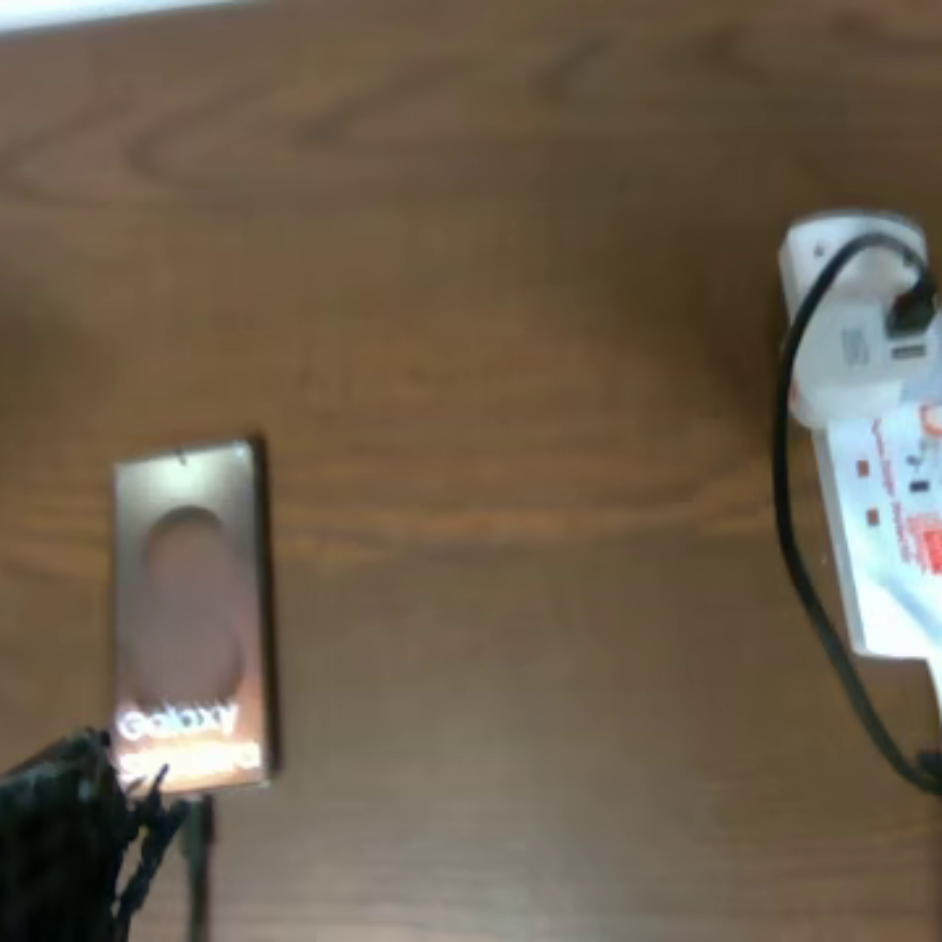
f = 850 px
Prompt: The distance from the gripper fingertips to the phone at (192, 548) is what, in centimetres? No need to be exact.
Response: 35

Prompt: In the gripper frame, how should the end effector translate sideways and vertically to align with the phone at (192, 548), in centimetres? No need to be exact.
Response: left: 16; down: 13

